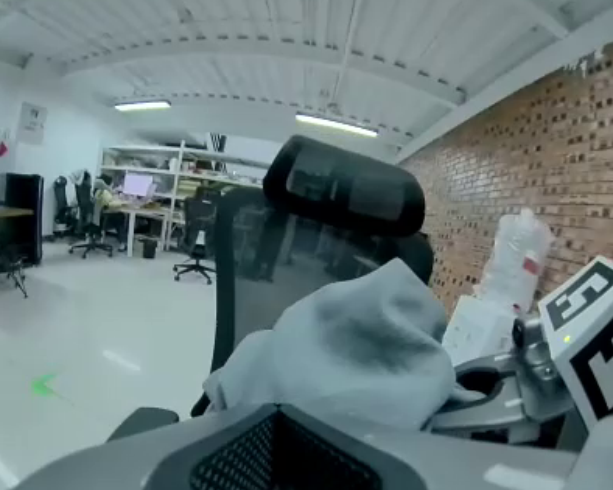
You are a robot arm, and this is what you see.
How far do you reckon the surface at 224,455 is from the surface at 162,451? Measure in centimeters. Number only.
2.0
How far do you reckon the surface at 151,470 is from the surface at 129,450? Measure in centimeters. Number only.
1.4
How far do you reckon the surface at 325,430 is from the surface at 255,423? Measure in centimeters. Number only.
2.7
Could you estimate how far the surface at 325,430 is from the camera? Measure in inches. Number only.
2.8
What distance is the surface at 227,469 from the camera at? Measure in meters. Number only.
0.055
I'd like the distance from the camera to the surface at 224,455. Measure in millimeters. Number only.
54
